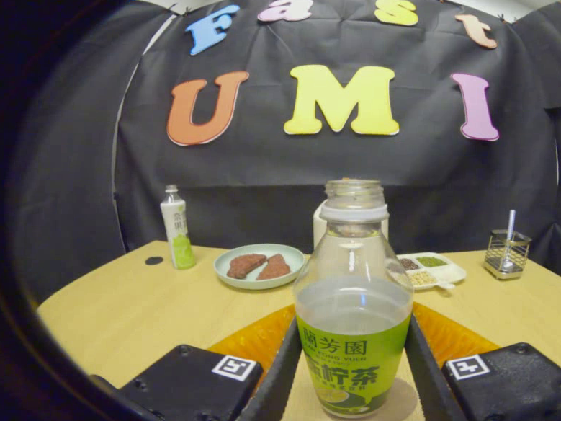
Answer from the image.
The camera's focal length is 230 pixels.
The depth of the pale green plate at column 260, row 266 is 51.8 cm.
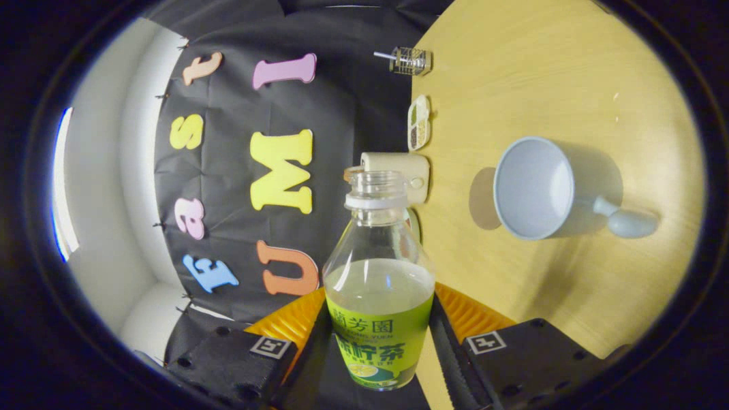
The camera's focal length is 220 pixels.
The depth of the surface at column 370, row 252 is 10.3 cm.
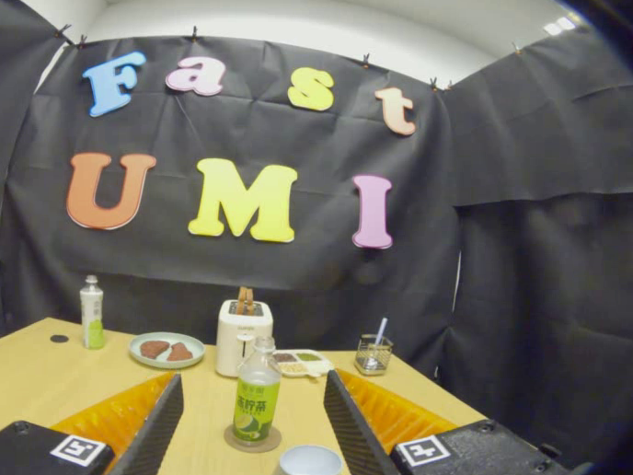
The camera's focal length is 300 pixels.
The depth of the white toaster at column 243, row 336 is 59.3 cm.
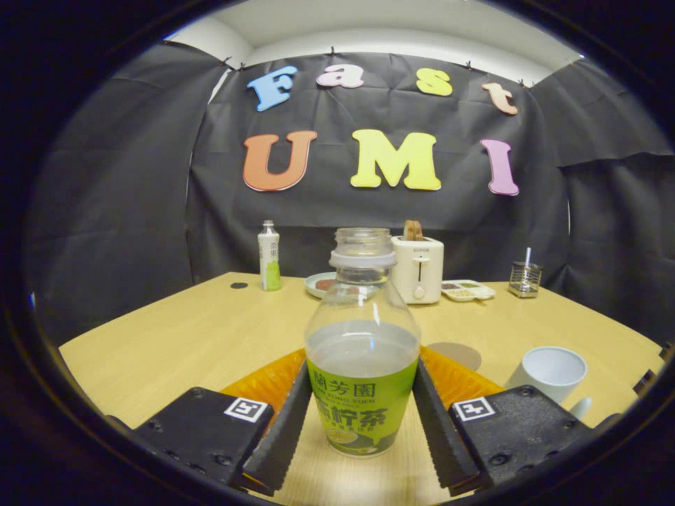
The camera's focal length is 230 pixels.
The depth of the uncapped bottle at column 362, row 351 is 9.7 cm.
